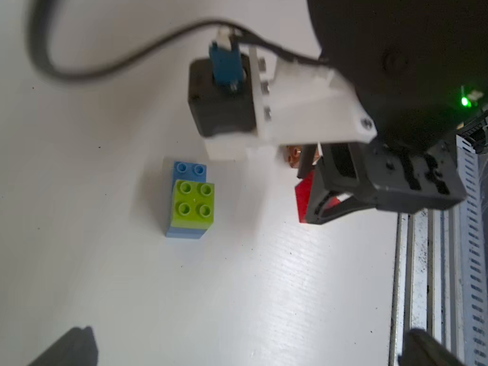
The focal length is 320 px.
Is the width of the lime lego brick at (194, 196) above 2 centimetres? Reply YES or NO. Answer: YES.
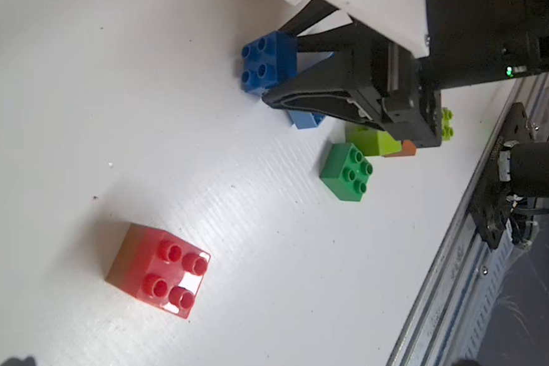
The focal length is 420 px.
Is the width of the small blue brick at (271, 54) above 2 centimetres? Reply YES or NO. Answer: YES.
